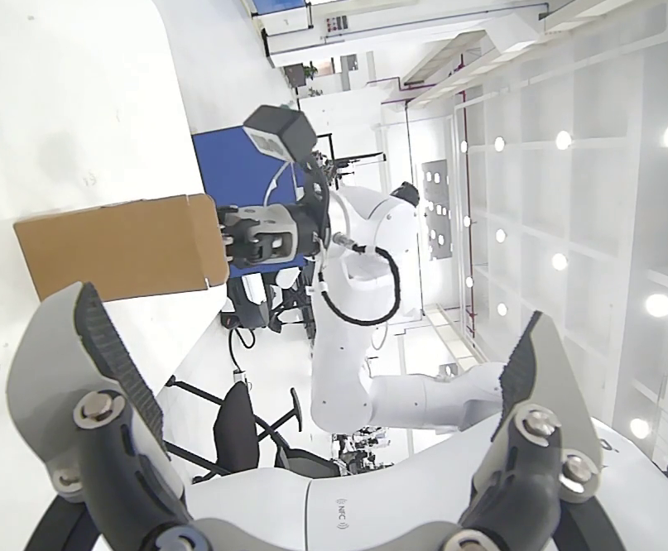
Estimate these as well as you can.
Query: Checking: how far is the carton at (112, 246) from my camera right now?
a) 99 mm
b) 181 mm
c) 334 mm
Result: c
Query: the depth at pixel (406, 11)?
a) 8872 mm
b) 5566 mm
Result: b
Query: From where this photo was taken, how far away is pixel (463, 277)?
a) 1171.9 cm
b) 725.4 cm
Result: b
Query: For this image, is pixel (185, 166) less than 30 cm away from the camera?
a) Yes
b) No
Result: b
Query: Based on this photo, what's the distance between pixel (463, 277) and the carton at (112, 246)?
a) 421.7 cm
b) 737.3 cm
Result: b
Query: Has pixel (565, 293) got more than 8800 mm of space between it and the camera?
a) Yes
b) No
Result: b
